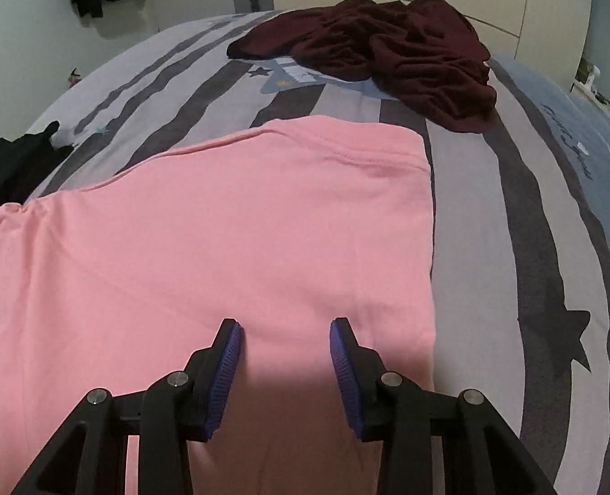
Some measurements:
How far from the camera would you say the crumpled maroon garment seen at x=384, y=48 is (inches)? I'd say 8.6 in.
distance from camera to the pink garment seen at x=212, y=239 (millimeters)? Somewhere near 136 mm.
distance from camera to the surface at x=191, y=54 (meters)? It's about 0.351 m away.
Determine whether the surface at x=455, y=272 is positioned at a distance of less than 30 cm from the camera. Yes
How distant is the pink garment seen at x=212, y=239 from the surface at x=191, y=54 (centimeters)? Close to 40.1 cm.
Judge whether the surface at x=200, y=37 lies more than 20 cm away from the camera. Yes
